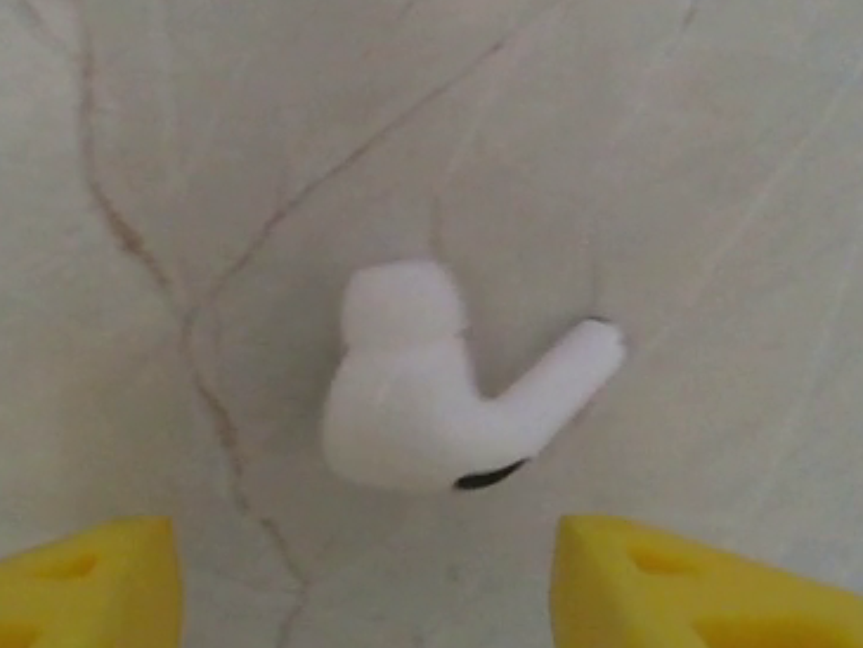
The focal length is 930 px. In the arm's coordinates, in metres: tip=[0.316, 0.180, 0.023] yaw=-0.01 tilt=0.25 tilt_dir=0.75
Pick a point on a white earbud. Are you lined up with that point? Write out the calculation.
White earbud: at (412, 424)
Spot straight below the gripper: (345, 501)
Offset right in the picture ~ 0.006 m
Offset up in the picture ~ 0.014 m
Picture right, in the arm's axes = (cos(yaw), sin(yaw)) = (cos(-0.01), sin(-0.01)) = (1.000, -0.010)
Picture up, in the arm's axes = (-sin(yaw), cos(yaw)) = (0.010, 1.000)
Move = offset right * picture right + offset up * picture up = 0.006 * (1.000, -0.010) + 0.014 * (0.010, 1.000) = (0.006, 0.014) m
Goal = tip + move = (0.316, 0.180) + (0.006, 0.014) = (0.322, 0.194) m
Distance to move = sqrt(0.006**2 + 0.014**2) = 0.015 m
Lined up (within 0.02 m)? 0.015 < 0.02, so yes
